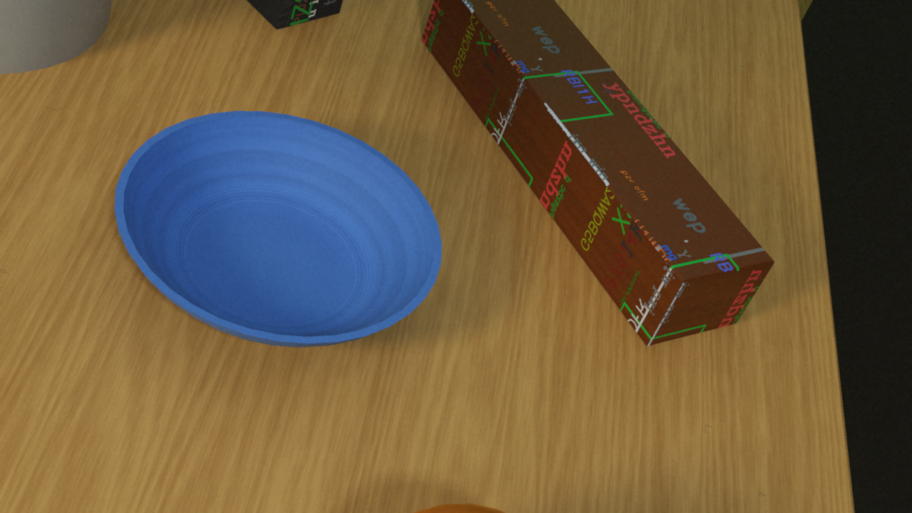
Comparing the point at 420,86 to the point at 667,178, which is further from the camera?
the point at 420,86

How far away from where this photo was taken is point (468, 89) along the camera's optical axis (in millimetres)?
611

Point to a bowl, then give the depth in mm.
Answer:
(277,228), 517 mm

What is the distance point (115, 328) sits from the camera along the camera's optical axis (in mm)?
466

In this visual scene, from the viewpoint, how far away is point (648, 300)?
20.78 inches

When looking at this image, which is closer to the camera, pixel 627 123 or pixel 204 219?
pixel 204 219

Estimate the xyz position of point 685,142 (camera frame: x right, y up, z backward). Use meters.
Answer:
(0.108, 0.054, -0.641)

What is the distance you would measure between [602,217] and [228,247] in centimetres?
14.9

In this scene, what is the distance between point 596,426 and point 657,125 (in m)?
0.15

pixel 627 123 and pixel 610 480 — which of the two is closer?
pixel 610 480

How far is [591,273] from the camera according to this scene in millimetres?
556

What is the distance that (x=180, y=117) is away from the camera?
553 millimetres

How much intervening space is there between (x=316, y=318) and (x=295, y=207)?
0.188ft

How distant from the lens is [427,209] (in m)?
0.52

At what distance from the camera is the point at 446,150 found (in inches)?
23.07

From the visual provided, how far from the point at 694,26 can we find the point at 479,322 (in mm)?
275

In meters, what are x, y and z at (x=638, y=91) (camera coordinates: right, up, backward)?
(0.088, 0.080, -0.660)

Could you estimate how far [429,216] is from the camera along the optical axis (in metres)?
0.51
